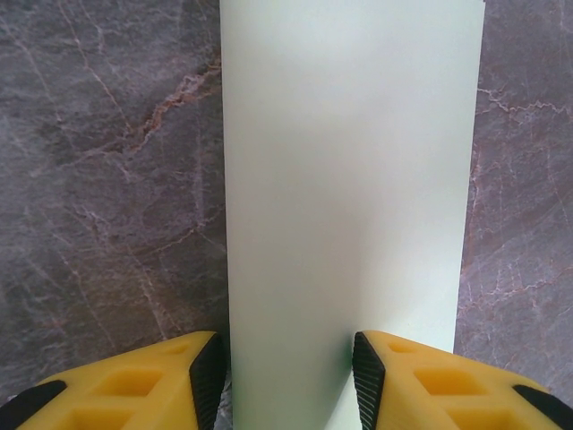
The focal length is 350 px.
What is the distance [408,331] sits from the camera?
0.113m

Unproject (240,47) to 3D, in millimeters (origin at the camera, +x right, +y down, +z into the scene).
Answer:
(-10, -38, 80)

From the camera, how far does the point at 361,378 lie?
92mm

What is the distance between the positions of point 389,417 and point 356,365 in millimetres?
26

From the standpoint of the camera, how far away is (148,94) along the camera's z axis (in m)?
0.076

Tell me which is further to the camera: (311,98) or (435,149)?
(435,149)

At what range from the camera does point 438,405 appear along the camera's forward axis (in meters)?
0.057

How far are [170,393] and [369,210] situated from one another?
6.5 centimetres

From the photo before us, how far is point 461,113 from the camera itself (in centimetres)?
10.9

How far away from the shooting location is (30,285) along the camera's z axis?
0.074m

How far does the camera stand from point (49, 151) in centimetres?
7.1

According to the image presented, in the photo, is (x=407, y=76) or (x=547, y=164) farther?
(x=547, y=164)

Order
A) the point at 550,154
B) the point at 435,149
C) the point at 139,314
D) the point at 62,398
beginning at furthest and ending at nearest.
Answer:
1. the point at 550,154
2. the point at 435,149
3. the point at 139,314
4. the point at 62,398

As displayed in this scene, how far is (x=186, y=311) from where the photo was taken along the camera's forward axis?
0.289 ft

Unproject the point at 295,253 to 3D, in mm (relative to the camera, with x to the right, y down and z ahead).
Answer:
(3, 10, 90)

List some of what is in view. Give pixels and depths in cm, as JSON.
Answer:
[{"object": "paper", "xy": [349, 179], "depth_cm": 9.3}]
